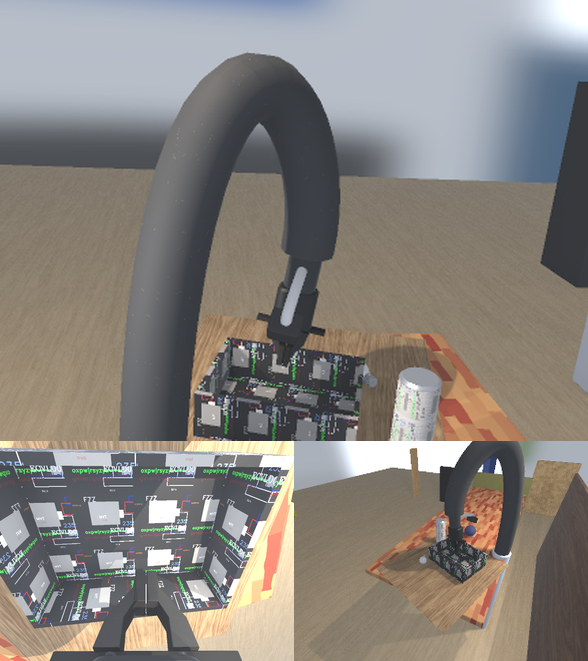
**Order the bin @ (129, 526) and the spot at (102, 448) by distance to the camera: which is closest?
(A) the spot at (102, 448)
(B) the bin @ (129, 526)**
A

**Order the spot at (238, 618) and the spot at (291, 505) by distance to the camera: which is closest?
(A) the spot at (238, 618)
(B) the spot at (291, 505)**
B

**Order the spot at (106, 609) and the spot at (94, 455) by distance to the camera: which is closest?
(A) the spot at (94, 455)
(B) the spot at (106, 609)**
A

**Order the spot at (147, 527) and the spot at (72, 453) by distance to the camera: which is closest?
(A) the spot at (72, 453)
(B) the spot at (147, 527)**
A

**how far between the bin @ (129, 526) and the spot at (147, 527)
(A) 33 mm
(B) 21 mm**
B

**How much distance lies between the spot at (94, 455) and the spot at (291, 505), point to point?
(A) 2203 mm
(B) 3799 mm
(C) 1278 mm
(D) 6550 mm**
C

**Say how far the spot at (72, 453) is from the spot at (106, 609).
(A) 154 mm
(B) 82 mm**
A

